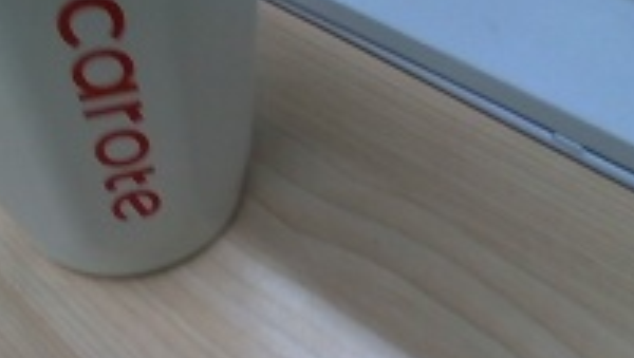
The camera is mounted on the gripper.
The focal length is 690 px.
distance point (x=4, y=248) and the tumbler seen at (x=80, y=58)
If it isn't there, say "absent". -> 0.091 m.
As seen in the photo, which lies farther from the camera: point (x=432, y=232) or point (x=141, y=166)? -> Point (x=432, y=232).
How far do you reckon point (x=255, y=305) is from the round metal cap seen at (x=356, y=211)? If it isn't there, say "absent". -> absent
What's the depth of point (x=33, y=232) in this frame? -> 0.174 m.
